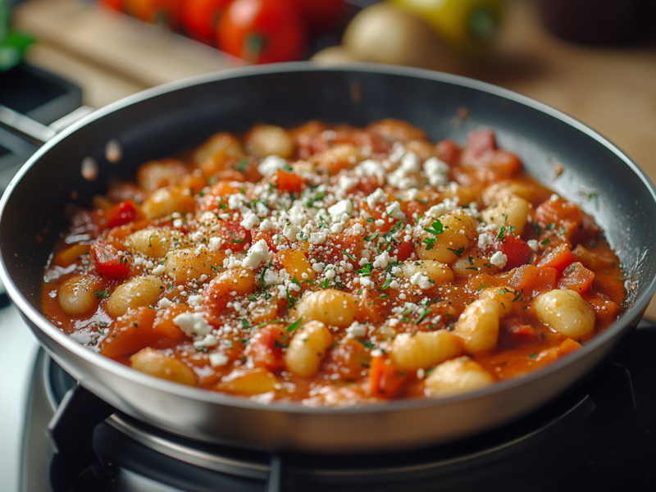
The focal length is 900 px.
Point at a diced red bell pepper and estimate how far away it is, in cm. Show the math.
Pixel: (558, 213)
Edge pixels: (535, 210), (582, 216)
Size in pixels = sqrt((582 - 535)^2 + (216 - 210)^2) = 47 px
Actual size: about 2.1 cm
Distance from the camera = focal length * actual size / size in pixels = 900 * 2.1 / 47 = 40.2 cm
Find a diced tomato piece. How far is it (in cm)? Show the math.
Pixel: (225, 293)
Edge pixels: (202, 315), (249, 270)
Size in pixels = sqrt((249 - 202)^2 + (315 - 270)^2) = 65 px
Actual size: about 2.6 cm
Distance from the camera = focal length * actual size / size in pixels = 900 * 2.6 / 65 = 36.0 cm
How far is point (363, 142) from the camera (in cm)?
45.6
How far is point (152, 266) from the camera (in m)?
0.380
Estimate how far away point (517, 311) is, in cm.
35.9
